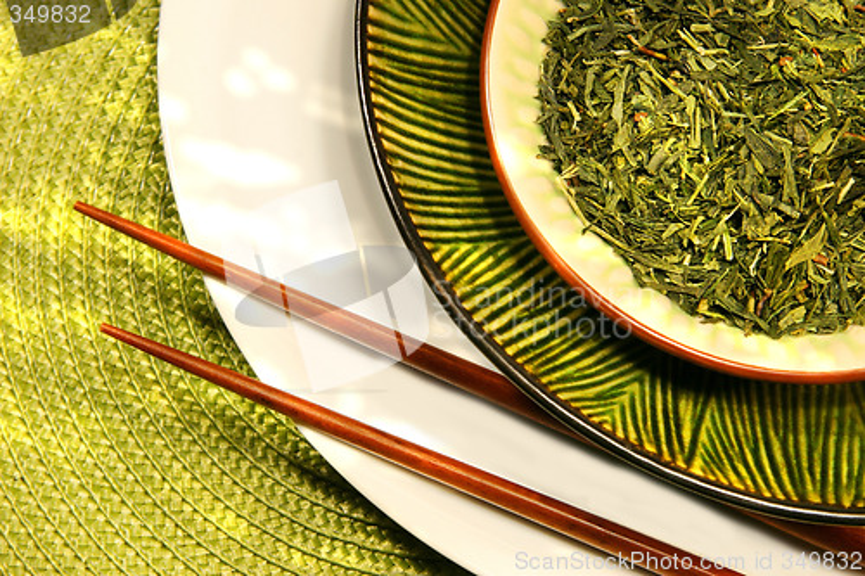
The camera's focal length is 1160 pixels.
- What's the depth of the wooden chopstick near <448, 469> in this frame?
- Roughly 26.5 centimetres.
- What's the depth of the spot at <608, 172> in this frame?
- Roughly 26.7 centimetres.
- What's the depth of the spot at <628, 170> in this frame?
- Roughly 26.6 centimetres.
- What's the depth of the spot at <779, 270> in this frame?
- Roughly 26.3 centimetres.
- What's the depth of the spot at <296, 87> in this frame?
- Roughly 28.0 centimetres.
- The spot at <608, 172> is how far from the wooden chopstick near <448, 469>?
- About 7.8 centimetres apart.
